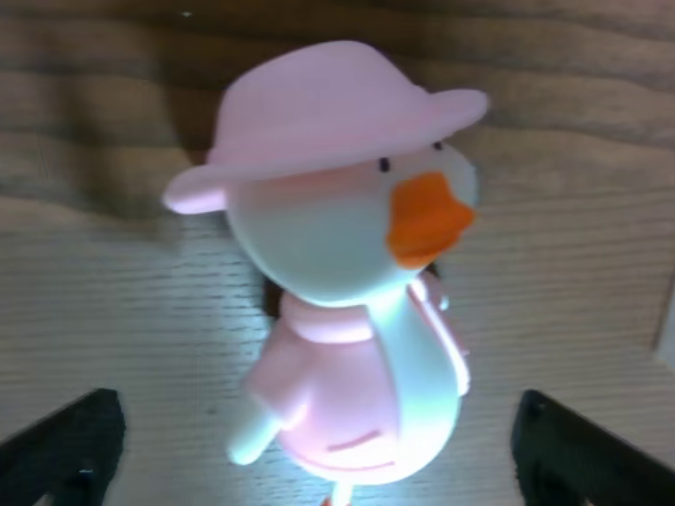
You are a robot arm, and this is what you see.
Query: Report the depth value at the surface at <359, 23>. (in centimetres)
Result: Depth: 11.4 cm.
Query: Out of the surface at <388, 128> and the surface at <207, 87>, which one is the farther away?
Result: My answer is the surface at <207, 87>.
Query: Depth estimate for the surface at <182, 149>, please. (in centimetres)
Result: I'd say 11.9 cm.
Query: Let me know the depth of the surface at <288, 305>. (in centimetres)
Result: The surface at <288, 305> sits about 10.3 cm away.
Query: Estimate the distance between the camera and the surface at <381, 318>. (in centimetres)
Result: Depth: 9.8 cm.
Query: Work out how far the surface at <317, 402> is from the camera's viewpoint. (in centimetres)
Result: Around 10.3 cm.
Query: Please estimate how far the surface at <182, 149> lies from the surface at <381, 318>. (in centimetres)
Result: Somewhere around 6.9 cm.
